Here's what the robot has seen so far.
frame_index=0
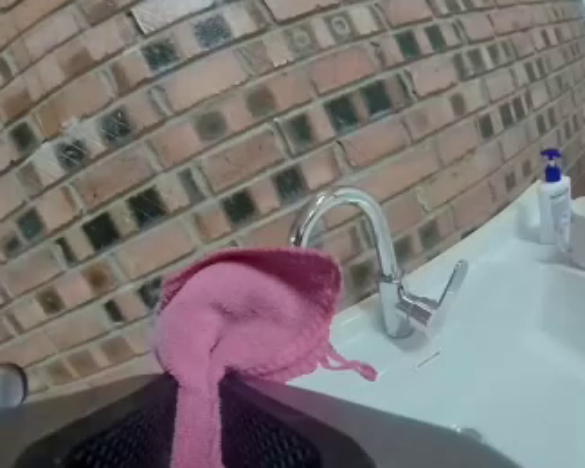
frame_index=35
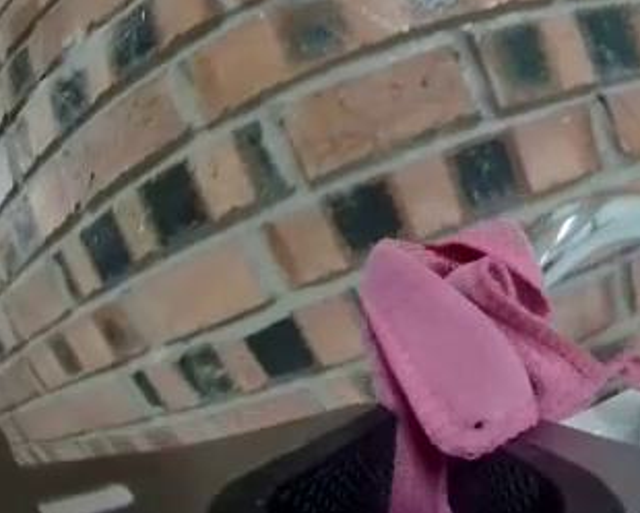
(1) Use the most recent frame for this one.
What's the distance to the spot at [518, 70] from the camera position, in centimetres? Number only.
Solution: 14.1
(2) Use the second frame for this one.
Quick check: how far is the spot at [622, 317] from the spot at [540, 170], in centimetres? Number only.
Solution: 14.2
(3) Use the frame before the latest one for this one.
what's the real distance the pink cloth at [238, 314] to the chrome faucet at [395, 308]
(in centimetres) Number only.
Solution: 35.1
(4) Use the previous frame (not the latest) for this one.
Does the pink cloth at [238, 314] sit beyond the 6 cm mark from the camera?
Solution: yes
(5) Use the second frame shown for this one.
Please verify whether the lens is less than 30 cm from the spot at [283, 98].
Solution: yes
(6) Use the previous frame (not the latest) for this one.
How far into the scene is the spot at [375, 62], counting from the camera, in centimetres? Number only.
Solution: 39.8
